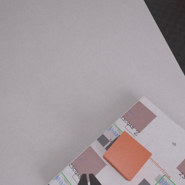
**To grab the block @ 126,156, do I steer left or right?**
Right, that's it.

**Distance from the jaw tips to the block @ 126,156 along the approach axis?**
Close to 7.6 cm.

